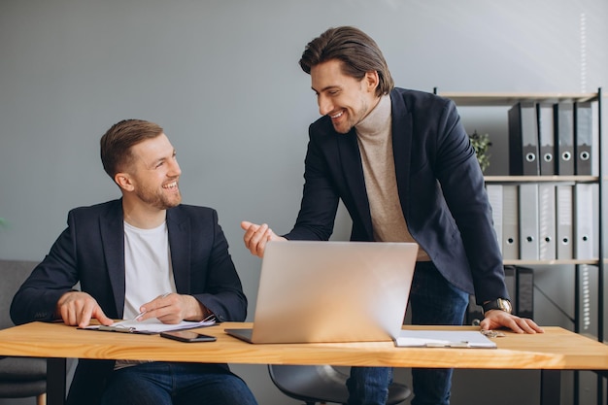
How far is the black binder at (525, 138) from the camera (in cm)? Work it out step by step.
Edge pixels: (522, 101), (524, 175)
Physical size parallel to the image plane ≈ 31.2 cm
Apparent size = √((524 - 522)² + (175 - 101)²) = 74 px
Focal length ≈ 660 px
Distance from the camera = focal length · physical size / apparent size = 660 · 31.2 / 74 = 278.3 cm
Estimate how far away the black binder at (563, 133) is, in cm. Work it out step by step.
Edge pixels: (563, 101), (564, 175)
Physical size parallel to the image plane ≈ 31.3 cm
Apparent size = √((564 - 563)² + (175 - 101)²) = 74 px
Distance from the camera = focal length · physical size / apparent size = 660 · 31.3 / 74 = 279.2 cm
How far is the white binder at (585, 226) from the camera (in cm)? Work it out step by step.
Edge pixels: (583, 183), (584, 260)
Physical size parallel to the image plane ≈ 32.5 cm
Apparent size = √((584 - 583)² + (260 - 183)²) = 77 px
Distance from the camera = focal length · physical size / apparent size = 660 · 32.5 / 77 = 278.6 cm
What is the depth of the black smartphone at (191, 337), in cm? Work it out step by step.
Edge pixels: (160, 336), (214, 336)
Physical size parallel to the image plane ≈ 10.5 cm
Apparent size = 214 - 160 = 54 px
Distance from the camera = focal length · physical size / apparent size = 660 · 10.5 / 54 = 128.3 cm
